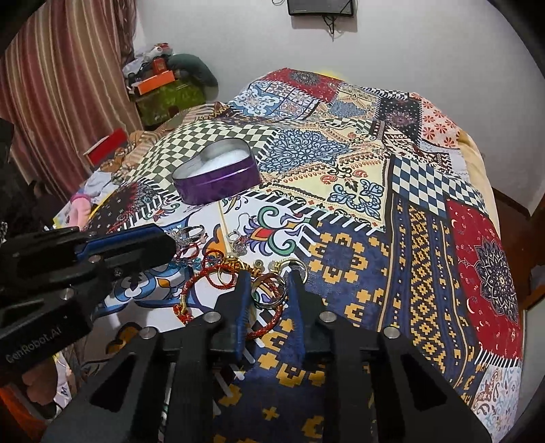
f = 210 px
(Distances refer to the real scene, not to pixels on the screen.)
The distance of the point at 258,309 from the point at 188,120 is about 113.2 cm.
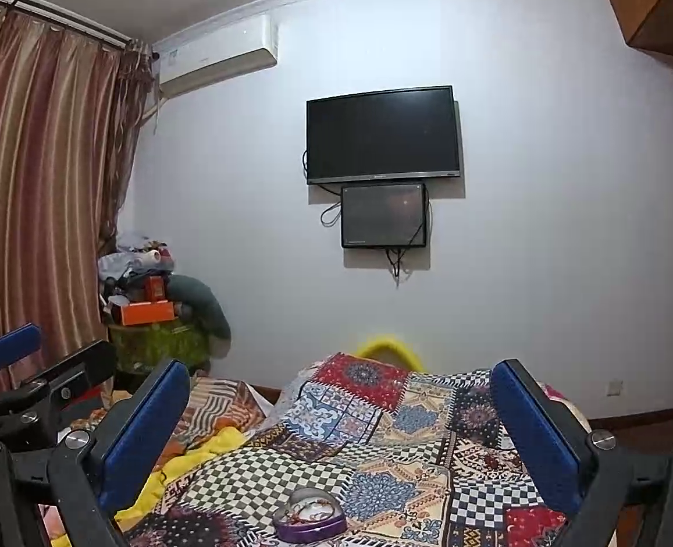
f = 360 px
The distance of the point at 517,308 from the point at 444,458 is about 111.4 cm.
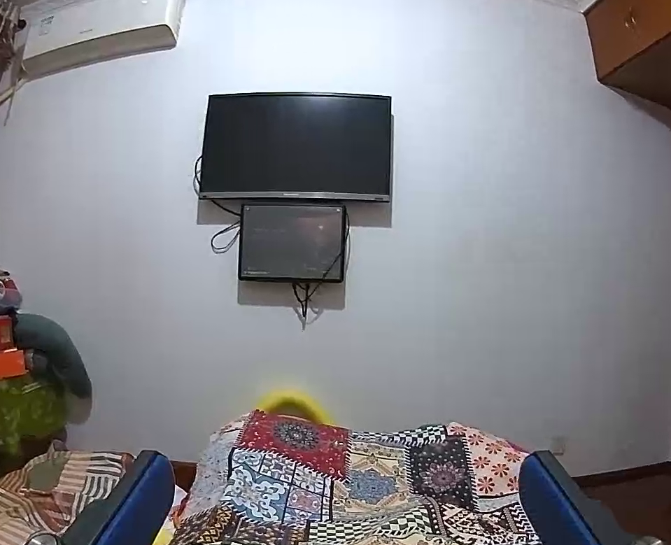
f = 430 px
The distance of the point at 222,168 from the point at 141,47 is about 81.1 cm.
